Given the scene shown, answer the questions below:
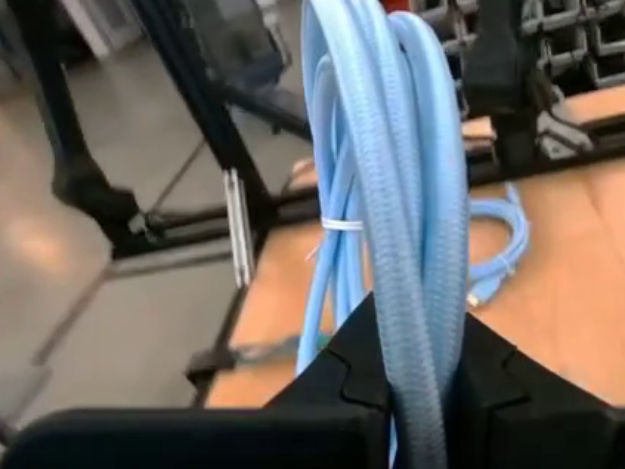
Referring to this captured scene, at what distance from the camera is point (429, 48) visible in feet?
0.256

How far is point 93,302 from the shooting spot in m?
2.466

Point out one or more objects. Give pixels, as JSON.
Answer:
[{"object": "light blue cable coil", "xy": [381, 179]}]

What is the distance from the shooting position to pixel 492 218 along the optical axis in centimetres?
55.4

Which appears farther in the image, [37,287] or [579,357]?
[37,287]

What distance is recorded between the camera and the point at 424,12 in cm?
195.1

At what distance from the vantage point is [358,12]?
0.078 metres

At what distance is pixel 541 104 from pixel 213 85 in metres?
0.395

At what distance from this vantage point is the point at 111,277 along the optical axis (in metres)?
2.604

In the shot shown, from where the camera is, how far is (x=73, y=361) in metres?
2.130

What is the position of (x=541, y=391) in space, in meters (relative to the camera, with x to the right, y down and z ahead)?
(0.029, 0.020, 0.059)

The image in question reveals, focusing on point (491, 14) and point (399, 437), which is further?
point (491, 14)

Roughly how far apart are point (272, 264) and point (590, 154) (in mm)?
429

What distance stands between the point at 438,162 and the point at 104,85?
5.992 m

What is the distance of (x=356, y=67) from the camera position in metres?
0.069

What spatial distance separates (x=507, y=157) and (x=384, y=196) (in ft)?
1.894

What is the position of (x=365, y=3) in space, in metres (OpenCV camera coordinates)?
(0.009, -0.039, 0.080)

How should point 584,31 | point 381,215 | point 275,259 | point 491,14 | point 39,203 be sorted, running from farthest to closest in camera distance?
point 39,203 > point 584,31 > point 275,259 > point 491,14 > point 381,215
